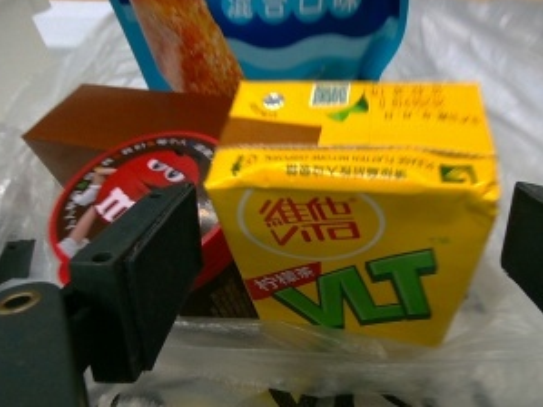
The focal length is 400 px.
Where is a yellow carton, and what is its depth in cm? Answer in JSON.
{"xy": [353, 186], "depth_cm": 8.4}
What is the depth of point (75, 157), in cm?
19.0
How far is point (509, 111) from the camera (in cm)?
25.7
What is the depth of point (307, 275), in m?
0.112
